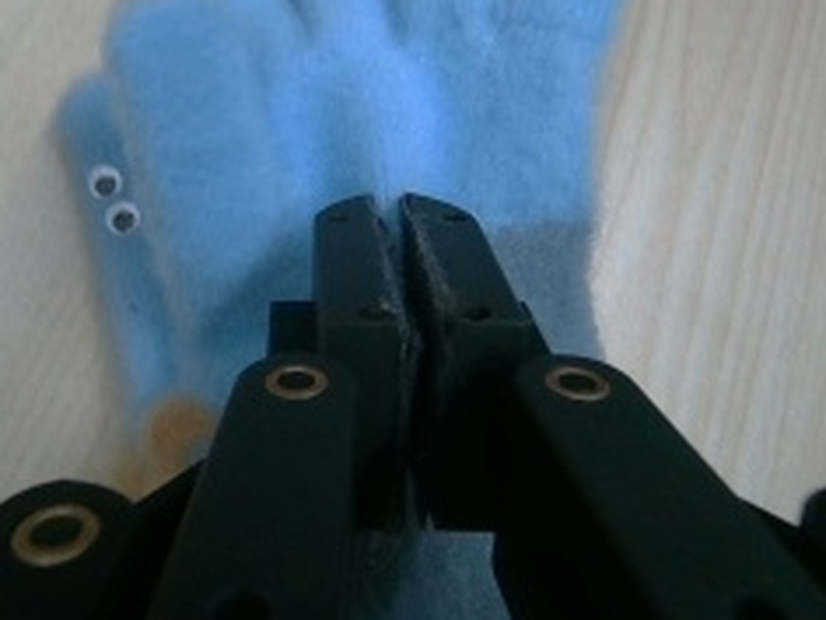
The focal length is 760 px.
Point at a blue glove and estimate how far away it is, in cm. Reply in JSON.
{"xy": [355, 54], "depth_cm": 12.9}
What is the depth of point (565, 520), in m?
0.061
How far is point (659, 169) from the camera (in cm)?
14.6
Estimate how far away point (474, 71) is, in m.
0.134
